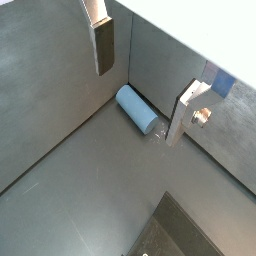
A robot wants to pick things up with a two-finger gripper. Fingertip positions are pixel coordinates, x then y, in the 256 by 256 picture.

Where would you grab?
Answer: [[128, 134], [157, 109]]

